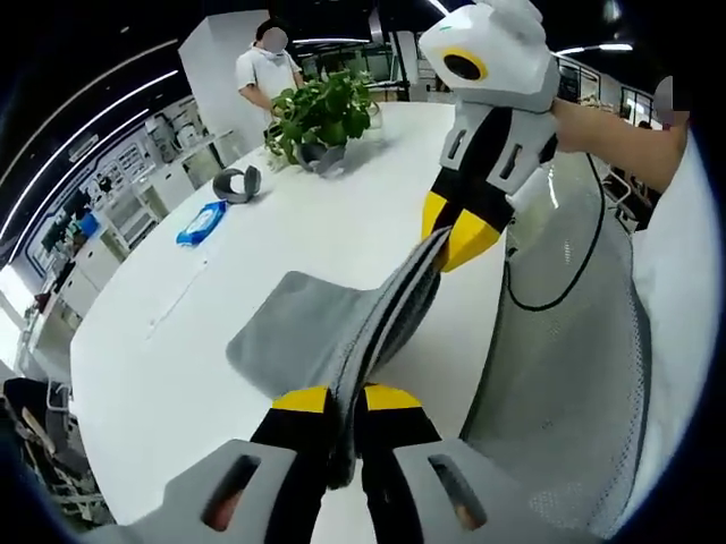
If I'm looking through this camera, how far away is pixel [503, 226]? 12.6 cm from the camera.
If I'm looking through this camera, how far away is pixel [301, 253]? 44.9 cm from the camera.
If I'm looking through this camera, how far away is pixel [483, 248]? 13.9 cm from the camera.
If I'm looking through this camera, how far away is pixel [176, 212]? 80.1 cm from the camera.
